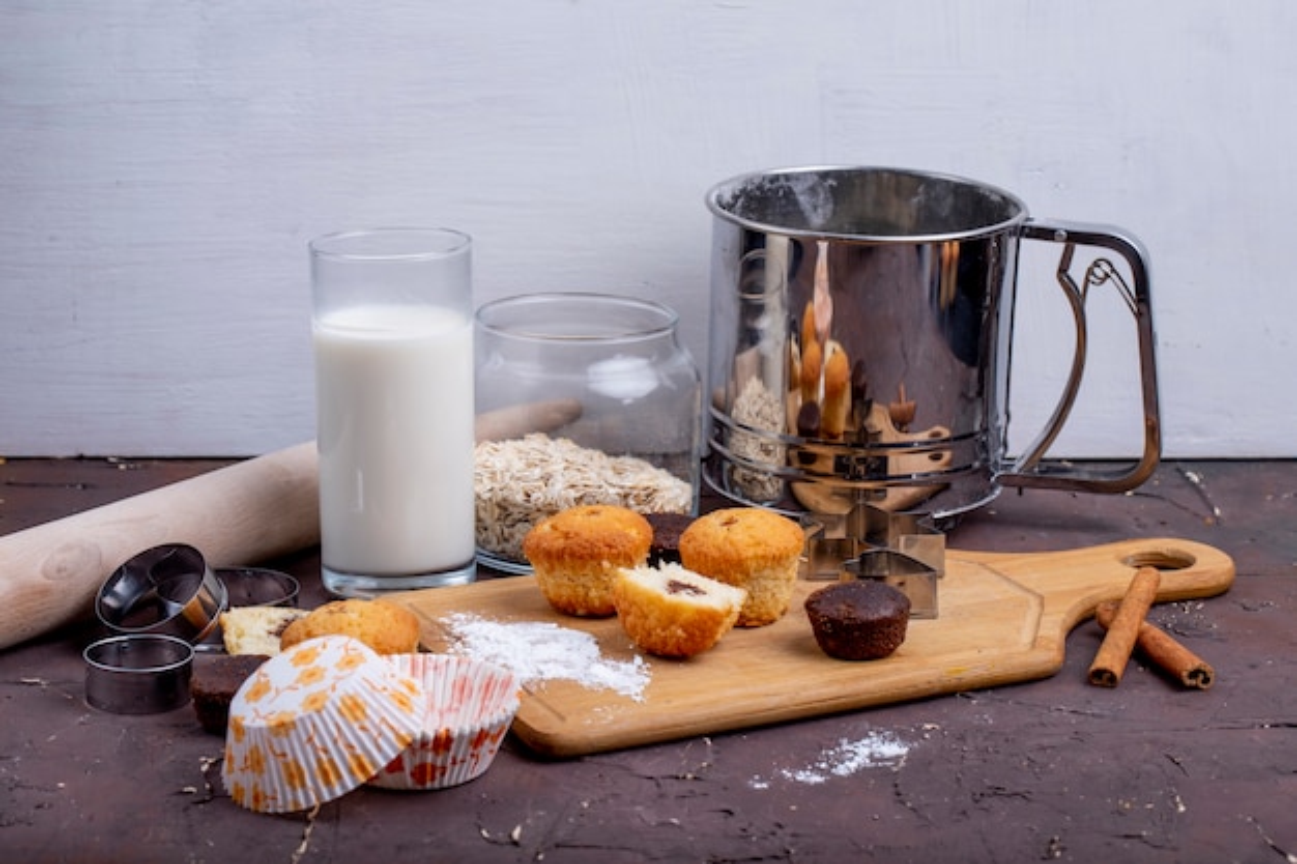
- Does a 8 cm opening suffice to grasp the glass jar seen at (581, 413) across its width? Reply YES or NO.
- NO
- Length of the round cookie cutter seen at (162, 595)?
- 4.8 cm
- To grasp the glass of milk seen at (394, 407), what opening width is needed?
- 5.8 cm
